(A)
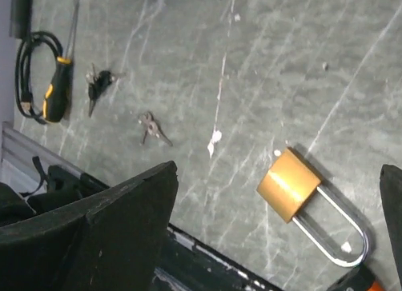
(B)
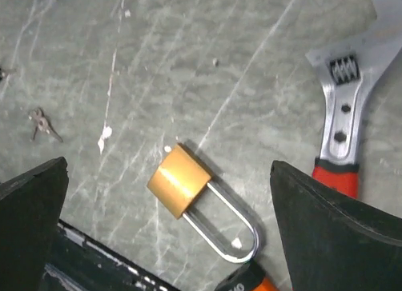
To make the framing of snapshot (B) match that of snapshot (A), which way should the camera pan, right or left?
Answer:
left
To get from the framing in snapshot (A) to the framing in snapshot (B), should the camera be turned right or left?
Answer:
right
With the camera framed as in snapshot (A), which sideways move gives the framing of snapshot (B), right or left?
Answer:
right
